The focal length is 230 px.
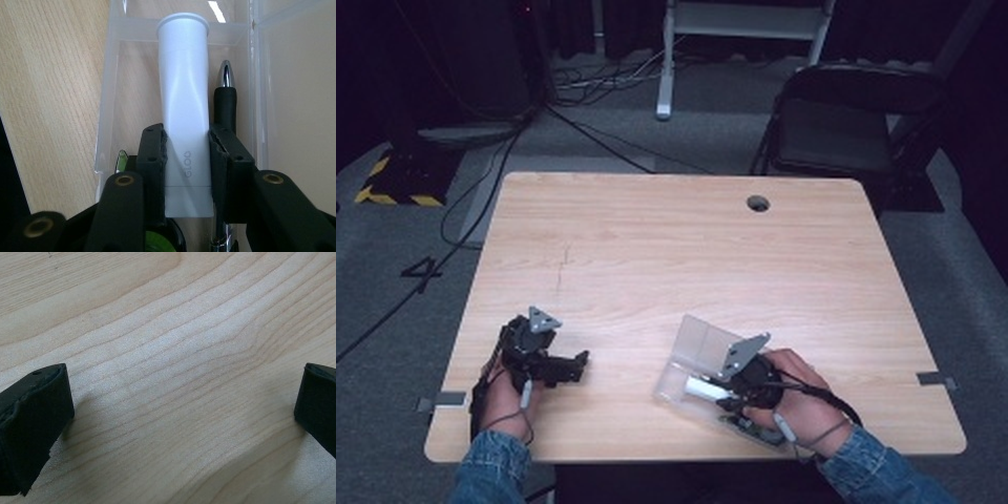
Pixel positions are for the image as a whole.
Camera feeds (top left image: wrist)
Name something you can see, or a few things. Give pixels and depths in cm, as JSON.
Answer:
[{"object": "white glue stick", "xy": [183, 99], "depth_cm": 9.3}]

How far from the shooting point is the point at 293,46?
0.132 meters

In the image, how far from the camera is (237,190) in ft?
0.243

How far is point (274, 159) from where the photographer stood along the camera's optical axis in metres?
0.121

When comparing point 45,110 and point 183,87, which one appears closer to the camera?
point 183,87

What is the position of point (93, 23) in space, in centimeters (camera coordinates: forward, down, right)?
(13.1, -5.9, -4.3)

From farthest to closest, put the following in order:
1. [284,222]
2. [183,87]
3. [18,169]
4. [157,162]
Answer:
1. [18,169]
2. [183,87]
3. [157,162]
4. [284,222]

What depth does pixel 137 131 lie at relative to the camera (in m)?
0.122

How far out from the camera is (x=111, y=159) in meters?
0.119

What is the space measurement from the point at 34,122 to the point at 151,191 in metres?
0.084

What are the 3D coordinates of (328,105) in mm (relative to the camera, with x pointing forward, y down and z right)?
(127, -11, 89)

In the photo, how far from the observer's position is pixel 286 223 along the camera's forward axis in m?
0.052

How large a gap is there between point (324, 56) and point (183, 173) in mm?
111

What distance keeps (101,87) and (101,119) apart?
1.8cm

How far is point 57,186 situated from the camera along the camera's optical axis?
0.381ft

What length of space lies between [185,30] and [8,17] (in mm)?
108

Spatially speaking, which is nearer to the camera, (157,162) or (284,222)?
(284,222)

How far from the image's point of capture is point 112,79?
0.126m
